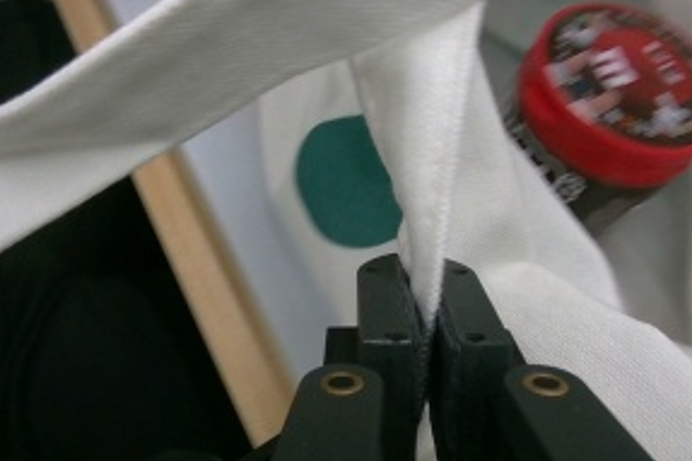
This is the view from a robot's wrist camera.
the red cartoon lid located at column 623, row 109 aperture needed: 6.1 centimeters
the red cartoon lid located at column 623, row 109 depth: 15.3 centimeters
